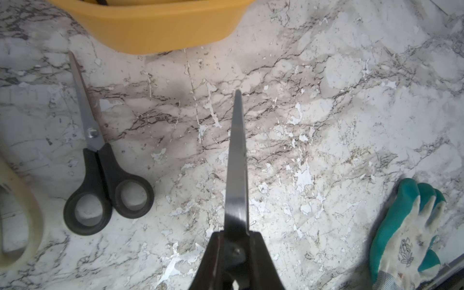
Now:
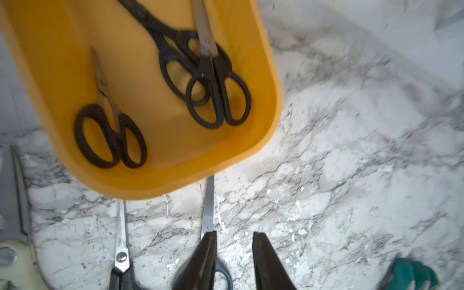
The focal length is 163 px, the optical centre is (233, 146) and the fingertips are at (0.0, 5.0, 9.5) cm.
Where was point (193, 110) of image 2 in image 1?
out of view
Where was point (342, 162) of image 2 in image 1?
[344, 69]
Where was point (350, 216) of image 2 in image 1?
[353, 128]
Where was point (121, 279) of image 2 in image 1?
[98, 159]
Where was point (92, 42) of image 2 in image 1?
out of view
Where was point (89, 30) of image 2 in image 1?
out of view
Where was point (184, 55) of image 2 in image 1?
out of view
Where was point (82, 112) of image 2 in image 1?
out of view
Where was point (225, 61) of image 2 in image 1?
out of view
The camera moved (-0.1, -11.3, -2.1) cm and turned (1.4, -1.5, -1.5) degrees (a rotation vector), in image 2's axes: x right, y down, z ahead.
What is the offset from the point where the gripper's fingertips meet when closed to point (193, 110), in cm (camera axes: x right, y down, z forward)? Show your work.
Match in image 1: out of view, so can't triangulate
Depth by eye: about 16.0 cm
Right of the camera: about -3.9 cm
Down from the camera: about -3.3 cm
Offset = (right, down, depth) - fingertips = (-3.9, -3.3, 16.0) - (0.0, 5.0, 9.5) = (-3.9, -8.3, 6.5) cm
Would the fingertips close on that exact spot? no
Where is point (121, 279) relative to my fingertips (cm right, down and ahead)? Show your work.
Match in image 1: (98, 159)
Lens distortion: small
Without the rotation = (98, 159) rotated by (-1.4, 1.5, 1.5) degrees = (104, 159)
Shift in y = 159 - 279 = -120 px
Pixels from centre = 159 - 146 = 13 px
Depth = (focal length * move down - pixels from centre * move ahead) / shift = (163 * (-11.3) - 13 * (-2.1)) / (-120) = (-1841.9 - (-27.3)) / (-120) = -1814.6 / (-120) = 15.1 cm
Right of the camera: about -10.5 cm
Down from the camera: about 11.5 cm
Offset = (right, down, depth) - fingertips = (-10.5, 11.5, 15.1) - (0.0, 5.0, 9.5) = (-10.5, 6.5, 5.6) cm
Would the fingertips close on that exact spot? no
